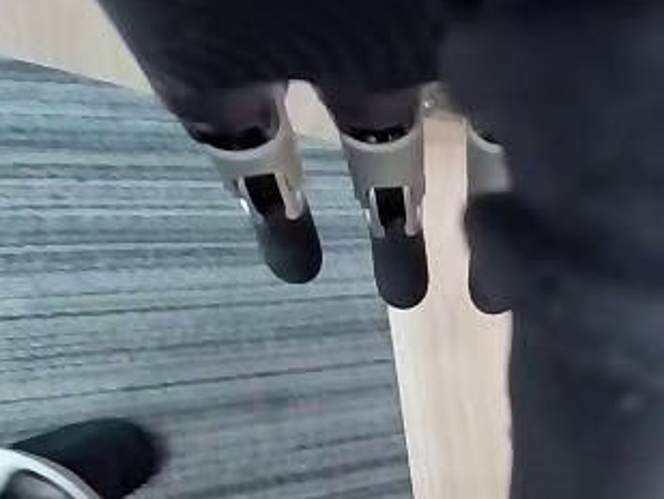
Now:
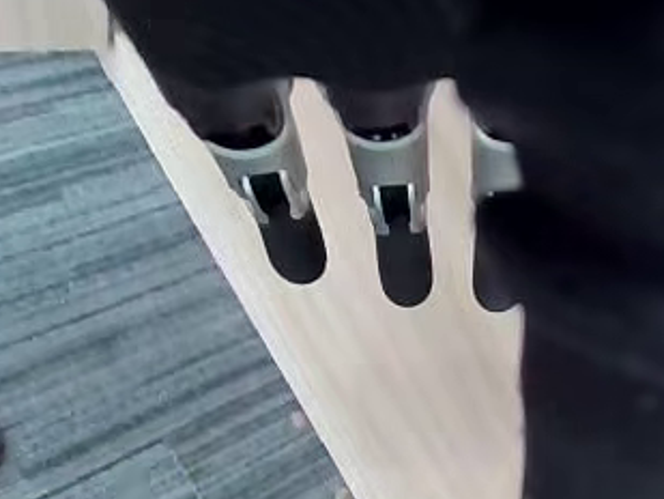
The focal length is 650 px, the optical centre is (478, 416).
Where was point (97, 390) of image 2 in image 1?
[254, 443]
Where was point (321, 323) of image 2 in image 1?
[467, 454]
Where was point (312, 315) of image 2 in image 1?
[463, 444]
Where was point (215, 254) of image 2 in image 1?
[398, 351]
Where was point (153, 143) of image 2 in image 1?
hidden
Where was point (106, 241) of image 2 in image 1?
[312, 312]
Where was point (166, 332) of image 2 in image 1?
[330, 408]
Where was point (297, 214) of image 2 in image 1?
on the gripper
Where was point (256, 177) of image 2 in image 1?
on the gripper
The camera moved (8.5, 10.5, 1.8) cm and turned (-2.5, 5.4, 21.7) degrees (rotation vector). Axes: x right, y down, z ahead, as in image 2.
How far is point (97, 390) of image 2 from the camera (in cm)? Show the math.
In image 1: (254, 443)
Lens distortion: small
With the camera's turn undone = (254, 443) rotated by (2.5, -5.4, -21.7) degrees = (207, 511)
Shift in y = 511 - 390 = 121 px
Pixels from centre = 511 - 416 = 95 px
Depth = (focal length · move down - pixels from centre · move ahead) / shift = (650 · 10.5 - 95 · 1.8) / 121 = (6825 - 171) / 121 = 6654 / 121 = 55.0 cm
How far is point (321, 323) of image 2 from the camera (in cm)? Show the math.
In image 1: (467, 454)
Lens distortion: small
With the camera's turn undone = (467, 454) rotated by (2.5, -5.4, -21.7) degrees = (417, 439)
Shift in y = 439 - 323 = 116 px
Pixels from centre = 439 - 416 = 23 px
Depth = (focal length · move down - pixels from centre · move ahead) / shift = (650 · 10.5 - 23 · 1.8) / 116 = (6825 - 41.4) / 116 = 6783.6 / 116 = 58.5 cm
